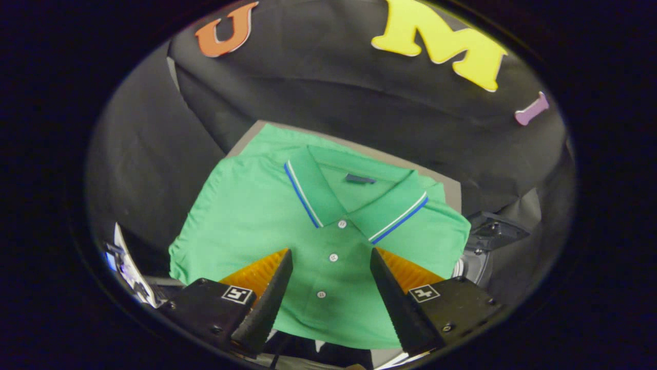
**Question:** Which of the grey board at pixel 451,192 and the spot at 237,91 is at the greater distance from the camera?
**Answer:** the spot at 237,91

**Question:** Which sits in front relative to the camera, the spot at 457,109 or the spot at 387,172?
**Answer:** the spot at 387,172

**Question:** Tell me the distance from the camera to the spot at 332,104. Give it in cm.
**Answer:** 51.8 cm

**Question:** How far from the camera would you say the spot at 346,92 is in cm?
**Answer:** 45.3 cm

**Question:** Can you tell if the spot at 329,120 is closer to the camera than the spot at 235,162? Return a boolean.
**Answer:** false

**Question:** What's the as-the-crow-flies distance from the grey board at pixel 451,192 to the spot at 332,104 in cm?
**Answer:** 50.0 cm

